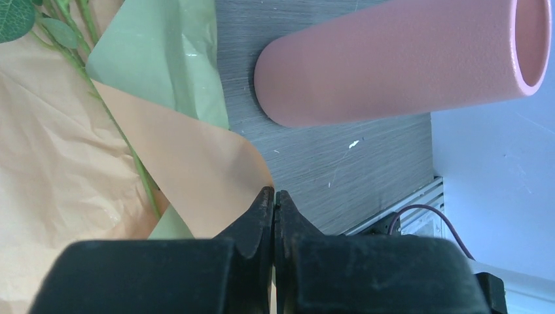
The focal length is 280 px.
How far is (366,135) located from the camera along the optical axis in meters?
0.52

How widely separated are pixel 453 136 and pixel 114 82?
68.2cm

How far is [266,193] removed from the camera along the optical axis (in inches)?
5.08

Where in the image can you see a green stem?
[139,167]

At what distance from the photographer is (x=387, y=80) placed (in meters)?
0.23

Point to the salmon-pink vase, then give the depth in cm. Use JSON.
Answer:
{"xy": [393, 59], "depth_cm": 21.8}

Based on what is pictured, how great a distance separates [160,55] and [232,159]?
164 mm

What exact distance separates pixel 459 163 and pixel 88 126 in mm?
725

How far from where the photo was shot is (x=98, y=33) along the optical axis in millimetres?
266

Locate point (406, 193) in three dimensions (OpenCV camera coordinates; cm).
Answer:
(28.4, 7.6, 62.1)

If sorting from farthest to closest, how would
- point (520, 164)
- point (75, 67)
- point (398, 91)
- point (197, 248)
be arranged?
point (520, 164) > point (75, 67) > point (398, 91) > point (197, 248)

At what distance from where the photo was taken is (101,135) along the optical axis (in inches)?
10.92

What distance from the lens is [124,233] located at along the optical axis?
293mm

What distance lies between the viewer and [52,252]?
0.26 metres

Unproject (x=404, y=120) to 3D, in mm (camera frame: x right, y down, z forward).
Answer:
(269, -80, 593)

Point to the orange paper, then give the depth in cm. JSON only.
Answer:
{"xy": [197, 177], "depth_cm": 17.5}

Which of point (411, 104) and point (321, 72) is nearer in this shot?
point (411, 104)

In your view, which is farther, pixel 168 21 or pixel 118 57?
pixel 168 21

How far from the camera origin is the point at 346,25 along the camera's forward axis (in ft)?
0.85

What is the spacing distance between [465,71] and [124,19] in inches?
10.64
